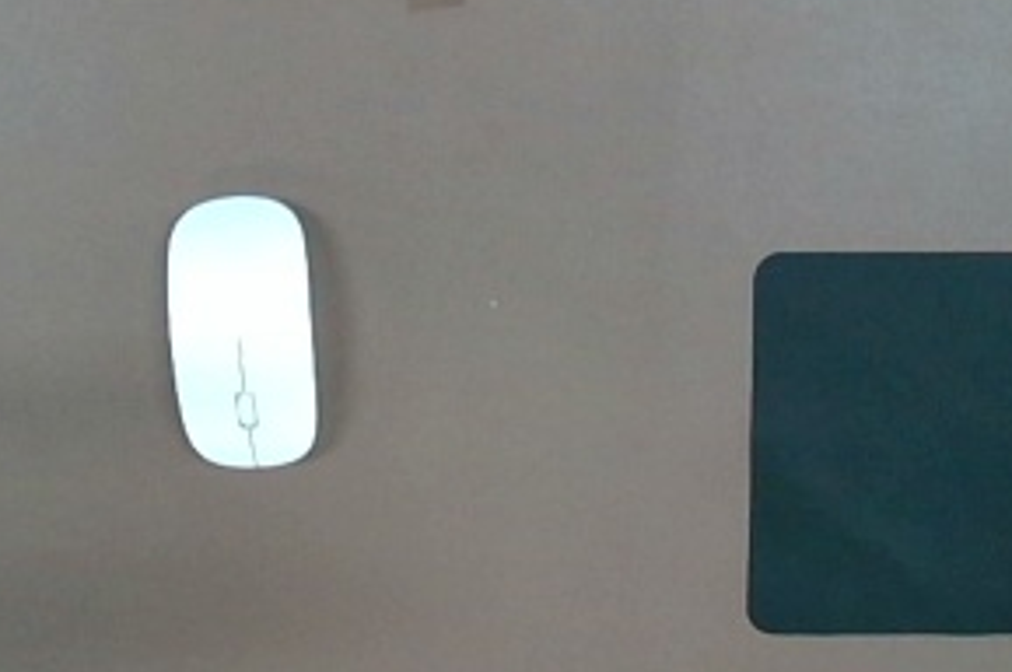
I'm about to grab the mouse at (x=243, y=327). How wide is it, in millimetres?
roughly 60 millimetres
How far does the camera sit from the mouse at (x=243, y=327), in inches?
roughly 22.0 inches
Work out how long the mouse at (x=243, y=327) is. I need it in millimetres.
roughly 113 millimetres
